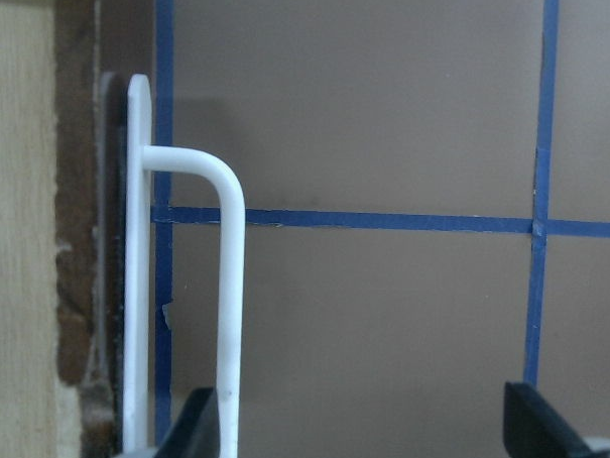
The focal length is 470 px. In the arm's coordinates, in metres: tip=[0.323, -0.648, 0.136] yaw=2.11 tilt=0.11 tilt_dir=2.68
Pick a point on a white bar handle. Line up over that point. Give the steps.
White bar handle: at (228, 284)
Going straight down, the gripper lands at: (322, 308)
Offset right in the picture ≈ -0.044 m
Offset up in the picture ≈ 0.040 m
Picture right, in the arm's axes = (cos(yaw), sin(yaw)) = (cos(2.11), sin(2.11)) = (-0.513, 0.858)
Picture up, in the arm's axes = (-sin(yaw), cos(yaw)) = (-0.858, -0.513)
Move = offset right × picture right + offset up × picture up = -0.044 × (-0.513, 0.858) + 0.040 × (-0.858, -0.513) = (-0.012, -0.058) m
New position = tip + move = (0.323, -0.648) + (-0.012, -0.058) = (0.311, -0.706) m
Distance to move = √((-0.012)² + (-0.058)²) = 0.059 m
Lined up to begin with (within 0.02 m)? 0.059 ≥ 0.02, so no
